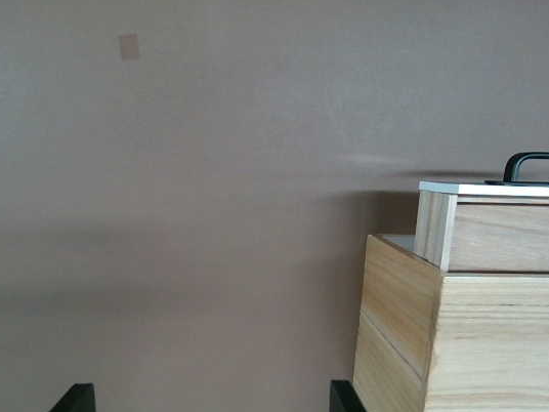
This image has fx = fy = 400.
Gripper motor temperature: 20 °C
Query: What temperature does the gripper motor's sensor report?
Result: 20 °C
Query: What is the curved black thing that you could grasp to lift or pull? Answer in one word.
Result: Handle
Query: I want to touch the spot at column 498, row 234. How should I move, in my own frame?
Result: right: 12.0 inches, up: 1.7 inches and forward: 11.5 inches
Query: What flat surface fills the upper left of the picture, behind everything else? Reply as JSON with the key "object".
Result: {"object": "wall"}
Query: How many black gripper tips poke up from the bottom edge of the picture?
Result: There are two.
